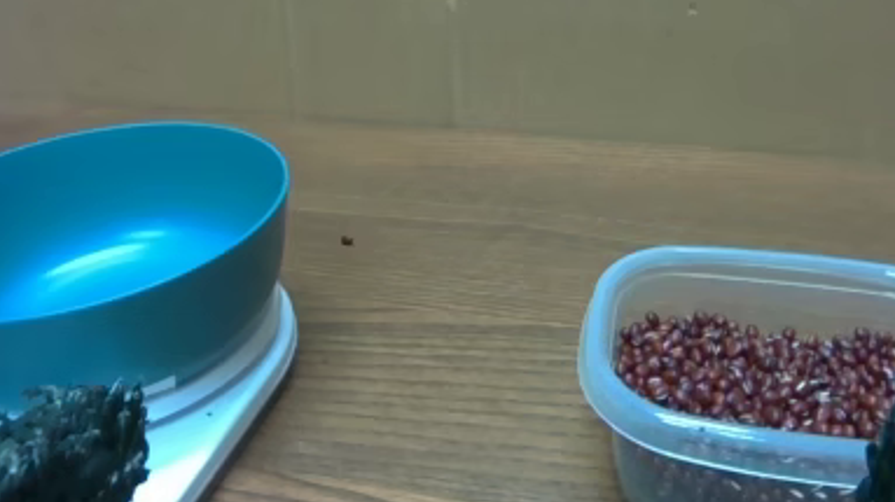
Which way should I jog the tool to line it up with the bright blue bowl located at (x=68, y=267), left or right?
left
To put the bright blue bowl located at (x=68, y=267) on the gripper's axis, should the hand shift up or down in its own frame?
down
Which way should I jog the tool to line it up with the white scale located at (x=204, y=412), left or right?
left
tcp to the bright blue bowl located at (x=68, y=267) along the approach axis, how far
about 25 centimetres
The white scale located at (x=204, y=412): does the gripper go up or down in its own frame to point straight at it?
down
